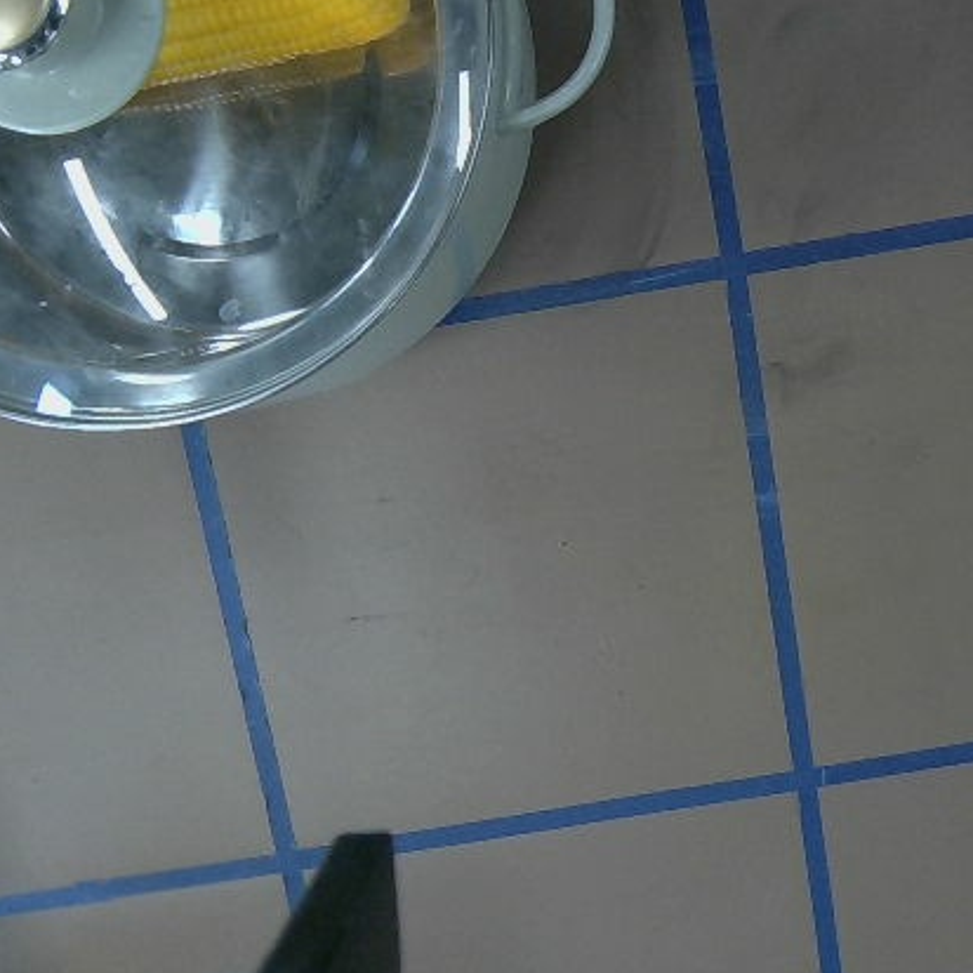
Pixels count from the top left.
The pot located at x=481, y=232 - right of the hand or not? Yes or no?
no
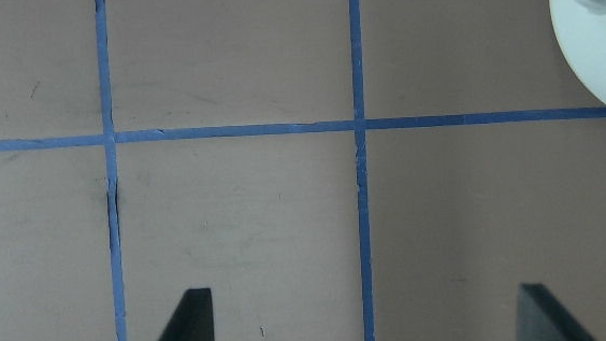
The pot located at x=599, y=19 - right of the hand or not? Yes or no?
yes
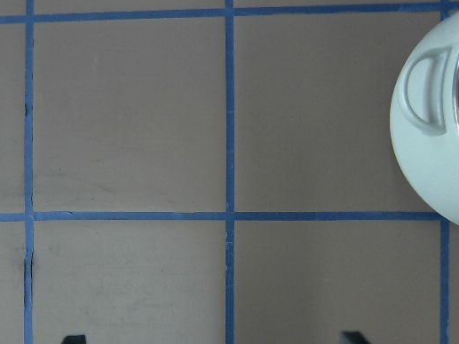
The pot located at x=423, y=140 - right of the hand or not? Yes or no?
yes
